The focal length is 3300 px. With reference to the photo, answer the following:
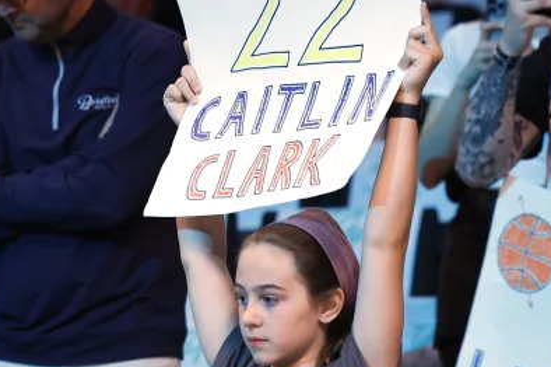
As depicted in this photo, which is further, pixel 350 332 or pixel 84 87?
pixel 84 87

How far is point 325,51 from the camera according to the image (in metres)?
4.85

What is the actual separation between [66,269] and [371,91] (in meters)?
2.65

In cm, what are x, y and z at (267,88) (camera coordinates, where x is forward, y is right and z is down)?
(490, -1, -14)

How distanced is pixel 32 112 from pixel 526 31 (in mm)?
1409

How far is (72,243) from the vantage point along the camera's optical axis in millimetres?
7267

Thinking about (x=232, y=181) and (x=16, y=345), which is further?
(x=16, y=345)

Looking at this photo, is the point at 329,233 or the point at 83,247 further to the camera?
the point at 83,247

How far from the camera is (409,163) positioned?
485 cm

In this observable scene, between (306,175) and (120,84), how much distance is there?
292cm

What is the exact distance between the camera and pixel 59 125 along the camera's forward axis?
7392 mm

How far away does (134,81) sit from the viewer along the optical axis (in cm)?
734

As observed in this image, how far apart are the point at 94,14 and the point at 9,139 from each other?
34 cm

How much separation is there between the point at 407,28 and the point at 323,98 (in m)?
0.16

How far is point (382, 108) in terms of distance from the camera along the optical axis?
4559mm

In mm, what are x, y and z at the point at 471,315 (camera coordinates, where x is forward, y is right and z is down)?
(6836, 408, 274)

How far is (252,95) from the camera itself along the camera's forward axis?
16.1ft

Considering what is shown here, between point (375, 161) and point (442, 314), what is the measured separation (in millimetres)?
2838

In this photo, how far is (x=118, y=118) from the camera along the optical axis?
7261mm

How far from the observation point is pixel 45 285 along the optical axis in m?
7.22

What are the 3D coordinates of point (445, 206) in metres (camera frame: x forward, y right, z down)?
(11.48, 0.59, 0.08)
